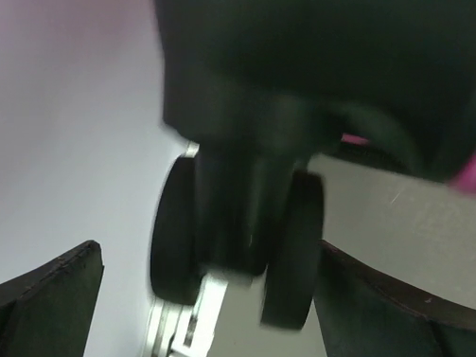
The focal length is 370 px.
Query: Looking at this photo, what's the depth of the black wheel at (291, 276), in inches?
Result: Roughly 4in
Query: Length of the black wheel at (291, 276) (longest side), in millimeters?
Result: Roughly 44mm
